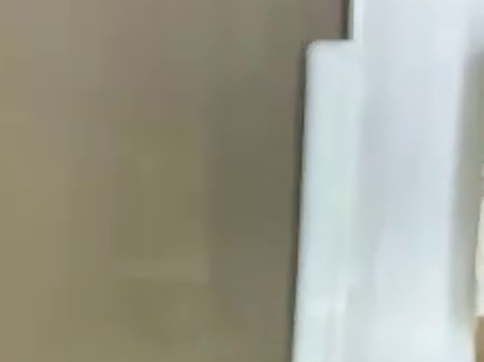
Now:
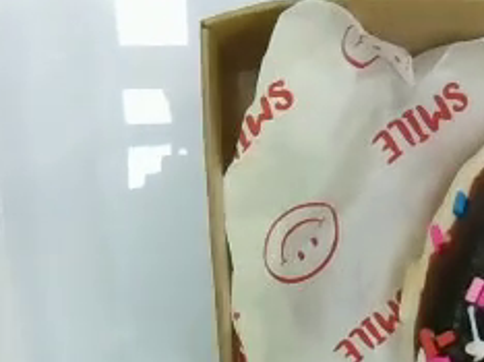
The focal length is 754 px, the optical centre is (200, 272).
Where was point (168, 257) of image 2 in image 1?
[457, 130]
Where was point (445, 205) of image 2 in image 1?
out of view
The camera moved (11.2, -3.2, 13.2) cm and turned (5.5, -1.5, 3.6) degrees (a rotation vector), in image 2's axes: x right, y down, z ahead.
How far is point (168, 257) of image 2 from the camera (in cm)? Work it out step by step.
Match in image 1: (457, 130)
Lens distortion: too large to triangulate
Estimated depth ≈ 15.1 cm
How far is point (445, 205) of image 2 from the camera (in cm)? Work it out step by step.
Match in image 1: out of view, so can't triangulate
Estimated depth ≈ 13.2 cm
